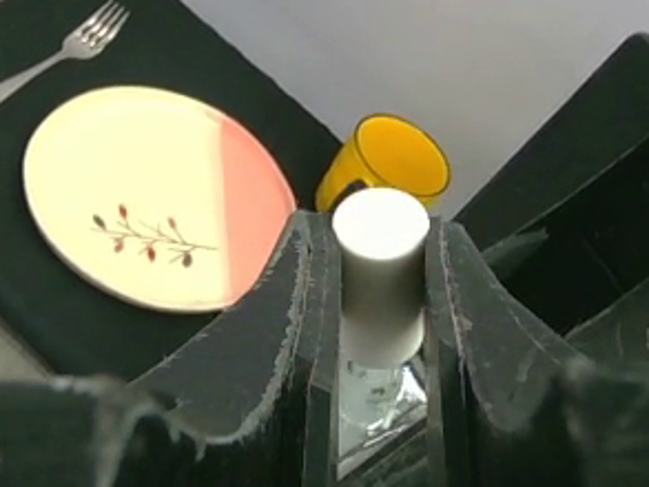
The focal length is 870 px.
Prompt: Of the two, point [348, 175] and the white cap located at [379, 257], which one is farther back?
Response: point [348, 175]

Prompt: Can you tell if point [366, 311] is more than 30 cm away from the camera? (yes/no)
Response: no

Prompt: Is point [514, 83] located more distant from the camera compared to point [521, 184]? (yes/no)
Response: yes

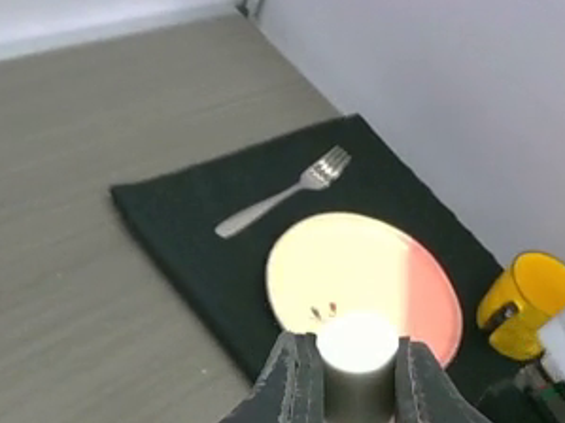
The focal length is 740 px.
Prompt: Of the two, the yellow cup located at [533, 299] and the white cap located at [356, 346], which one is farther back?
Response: the yellow cup

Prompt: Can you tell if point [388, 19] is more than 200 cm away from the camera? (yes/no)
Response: no

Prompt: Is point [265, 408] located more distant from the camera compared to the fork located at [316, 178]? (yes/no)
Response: no

